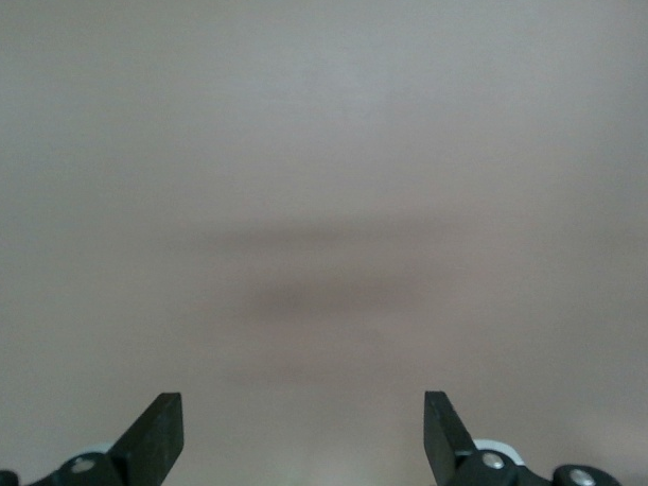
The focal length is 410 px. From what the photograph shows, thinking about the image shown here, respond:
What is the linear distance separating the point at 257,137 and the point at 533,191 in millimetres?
374

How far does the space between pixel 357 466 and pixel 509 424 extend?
24.9 cm

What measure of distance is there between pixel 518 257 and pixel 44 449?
0.776 meters

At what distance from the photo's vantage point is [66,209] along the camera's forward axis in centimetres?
55.1

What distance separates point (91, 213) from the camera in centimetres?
55.3

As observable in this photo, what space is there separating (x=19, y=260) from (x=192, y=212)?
25.2 cm

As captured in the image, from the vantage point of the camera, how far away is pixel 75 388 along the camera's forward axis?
0.619 metres

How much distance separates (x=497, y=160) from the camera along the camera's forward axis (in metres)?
0.535

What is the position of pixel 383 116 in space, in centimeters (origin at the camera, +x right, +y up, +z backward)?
(7.6, 16.2, -52.3)

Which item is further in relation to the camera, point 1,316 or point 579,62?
point 1,316

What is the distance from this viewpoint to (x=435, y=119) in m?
0.523

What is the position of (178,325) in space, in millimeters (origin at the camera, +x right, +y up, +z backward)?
(-209, -119, -594)

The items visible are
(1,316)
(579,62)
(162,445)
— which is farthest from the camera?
(1,316)

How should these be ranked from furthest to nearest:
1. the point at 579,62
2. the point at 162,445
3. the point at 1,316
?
the point at 1,316 > the point at 579,62 > the point at 162,445

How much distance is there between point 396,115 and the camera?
0.522 metres

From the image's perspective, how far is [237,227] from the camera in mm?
559

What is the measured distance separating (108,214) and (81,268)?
9.0 centimetres

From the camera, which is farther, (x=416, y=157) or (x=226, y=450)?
(x=226, y=450)

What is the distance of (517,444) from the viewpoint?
2.111ft

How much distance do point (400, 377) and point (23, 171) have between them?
591 mm

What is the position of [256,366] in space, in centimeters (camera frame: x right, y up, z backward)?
(-10.1, -18.3, -61.0)

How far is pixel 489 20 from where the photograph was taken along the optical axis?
493mm

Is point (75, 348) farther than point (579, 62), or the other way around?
point (75, 348)
